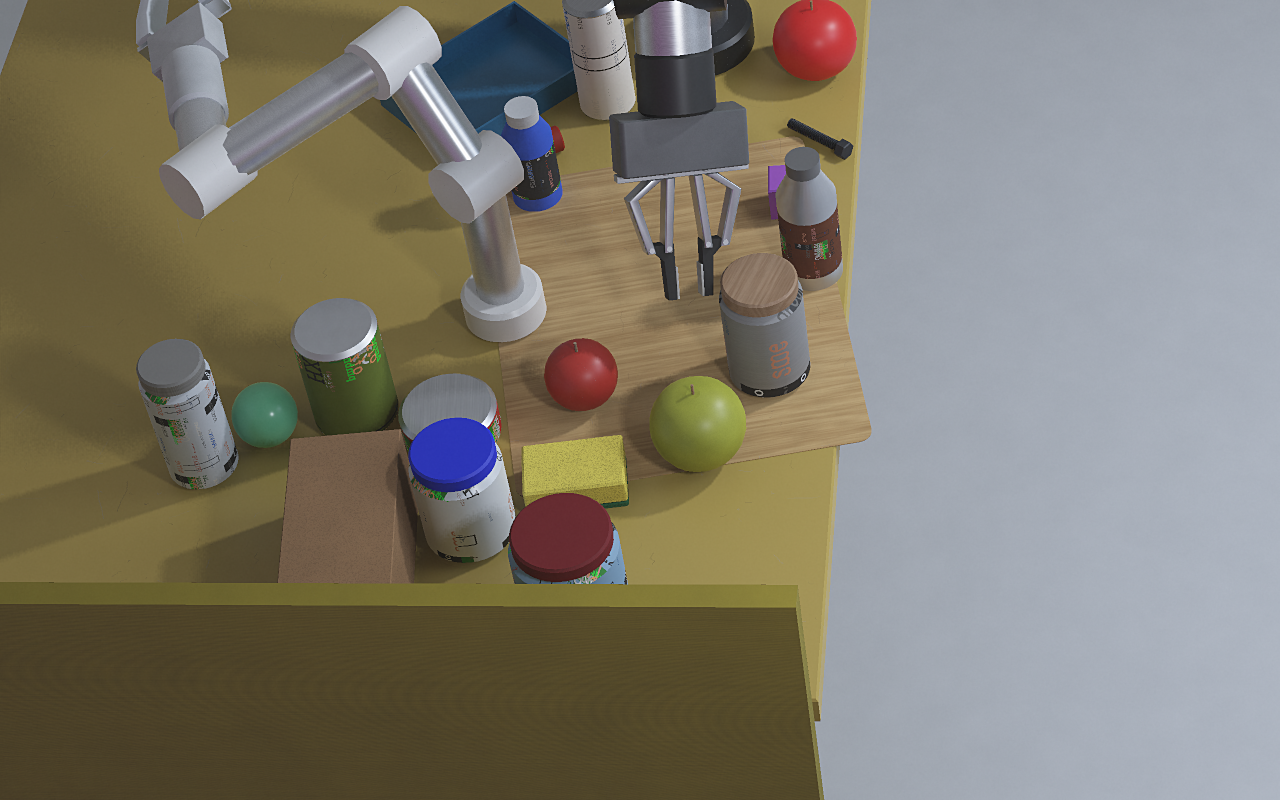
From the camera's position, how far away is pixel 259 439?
2.478 meters

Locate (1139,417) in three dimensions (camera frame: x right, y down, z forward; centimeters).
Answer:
(56.4, 2.0, 327.7)

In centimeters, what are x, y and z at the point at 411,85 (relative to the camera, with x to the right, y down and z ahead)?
(-19.0, -26.2, 241.5)

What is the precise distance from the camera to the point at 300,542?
2315 millimetres

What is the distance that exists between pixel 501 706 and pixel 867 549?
1.138 meters

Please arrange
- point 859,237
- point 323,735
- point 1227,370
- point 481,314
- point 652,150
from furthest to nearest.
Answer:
point 859,237
point 1227,370
point 481,314
point 652,150
point 323,735

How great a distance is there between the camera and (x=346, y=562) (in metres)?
2.295

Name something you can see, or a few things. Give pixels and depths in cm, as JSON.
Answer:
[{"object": "ball", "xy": [264, 414], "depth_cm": 246.9}, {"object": "jar", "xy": [461, 490], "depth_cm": 232.6}]

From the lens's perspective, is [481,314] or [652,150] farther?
[481,314]

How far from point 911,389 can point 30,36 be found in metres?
1.077

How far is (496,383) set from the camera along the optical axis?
2.529 meters

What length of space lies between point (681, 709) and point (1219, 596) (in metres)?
1.160

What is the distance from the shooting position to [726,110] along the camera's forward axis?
238.9 cm

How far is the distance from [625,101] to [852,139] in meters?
0.219

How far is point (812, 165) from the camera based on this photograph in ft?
8.107

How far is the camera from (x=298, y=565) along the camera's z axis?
2299 mm

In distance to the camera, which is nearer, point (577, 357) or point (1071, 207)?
point (577, 357)

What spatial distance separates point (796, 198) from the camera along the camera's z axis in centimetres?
248.7
